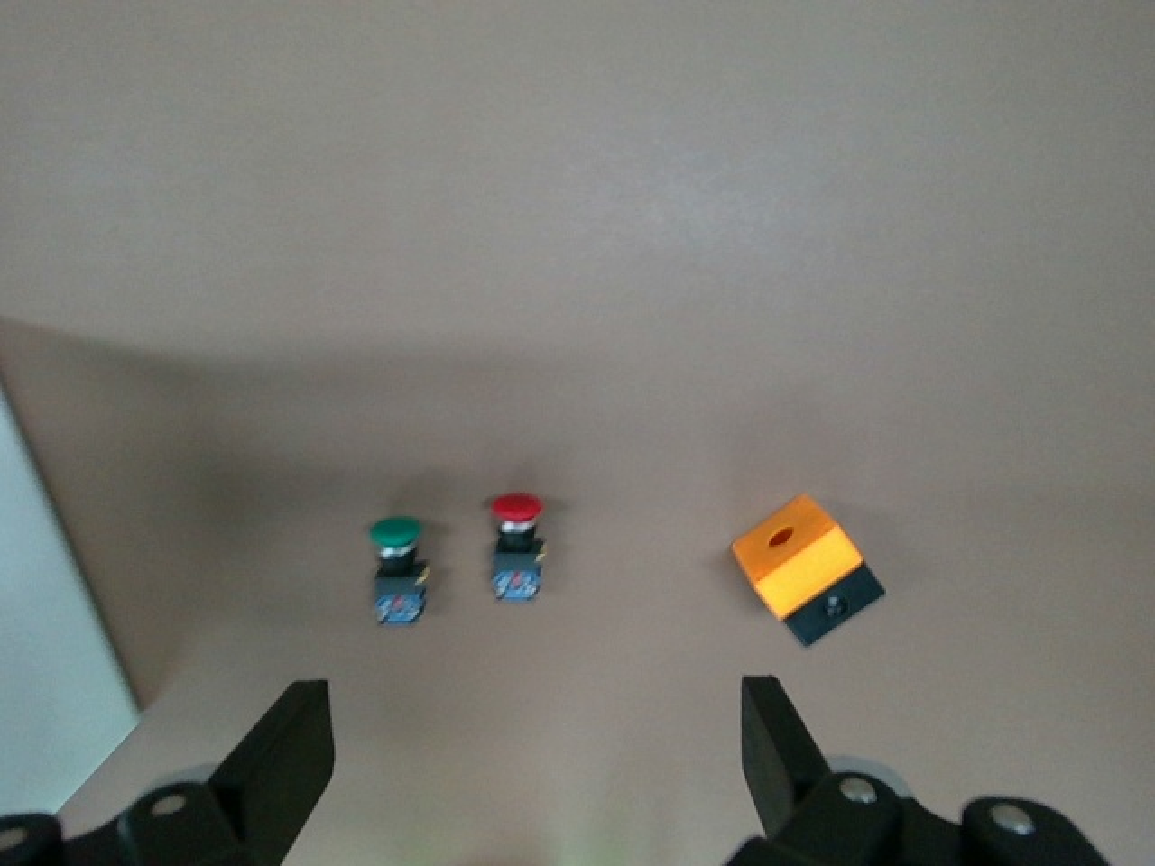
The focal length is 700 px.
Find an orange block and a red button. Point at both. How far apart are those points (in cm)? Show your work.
Orange block: pixel (796, 551), depth ≈ 48.9 cm
Red button: pixel (515, 506), depth ≈ 52.5 cm
Difference in the image plane ≈ 20.3 cm
Depth difference = 52.5 − 48.9 = 3.6 cm
Distance = √(difference in the image plane² + depth difference²) = √(20.3² + 3.6²) = 20.6 cm
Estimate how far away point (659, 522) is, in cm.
55.4
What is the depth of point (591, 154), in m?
0.48
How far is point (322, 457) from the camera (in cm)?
53.6
